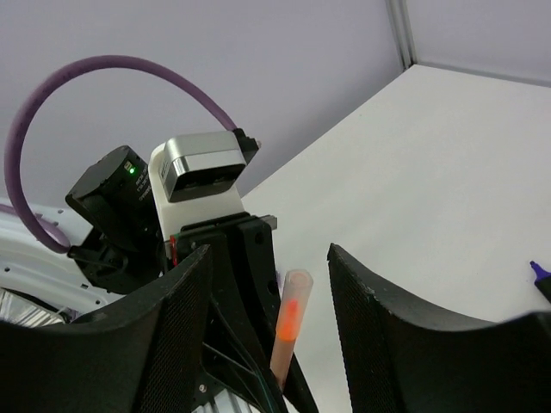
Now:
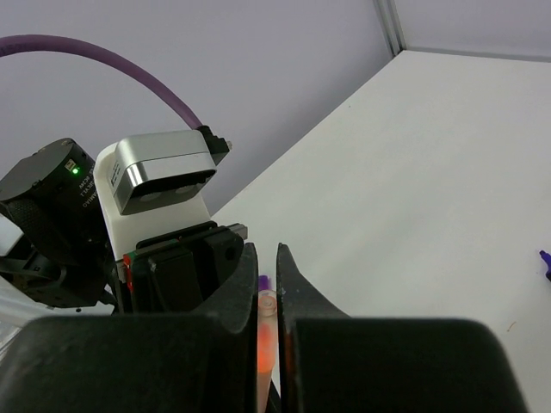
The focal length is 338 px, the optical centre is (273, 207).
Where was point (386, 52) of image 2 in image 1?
[398, 64]
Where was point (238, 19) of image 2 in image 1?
[261, 27]
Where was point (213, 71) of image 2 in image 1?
[234, 75]
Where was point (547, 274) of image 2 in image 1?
[536, 282]
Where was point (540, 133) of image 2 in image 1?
[538, 153]
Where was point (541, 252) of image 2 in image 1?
[531, 262]
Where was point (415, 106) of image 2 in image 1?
[423, 119]
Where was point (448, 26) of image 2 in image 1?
[459, 45]
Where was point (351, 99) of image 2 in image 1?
[362, 108]
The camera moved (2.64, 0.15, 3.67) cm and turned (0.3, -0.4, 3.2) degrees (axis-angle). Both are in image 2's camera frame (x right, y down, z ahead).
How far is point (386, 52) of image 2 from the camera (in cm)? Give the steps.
In image 1: (398, 64)
Lens distortion: small
With the camera's turn undone = (398, 64) rotated by (-0.3, 0.4, -3.2) degrees = (392, 59)
Parallax in y = 59 - 52 = 7 px, too small to triangulate
Depth by eye ~ 81.1 cm
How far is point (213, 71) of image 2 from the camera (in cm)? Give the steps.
In image 1: (234, 75)
Lens distortion: small
With the camera's turn undone = (234, 75) rotated by (-0.3, 0.4, -3.2) degrees = (229, 79)
Parallax in x = 229 - 213 = 16 px
Pixels from centre = 229 - 273 = -44 px
Depth = (focal length * move right - pixels from centre * move ahead) / parallax = (338 * 2.64 - (-44) * 3.67) / 16 = (892.32 - (-161.48)) / 16 = 1053.8 / 16 = 65.9 cm
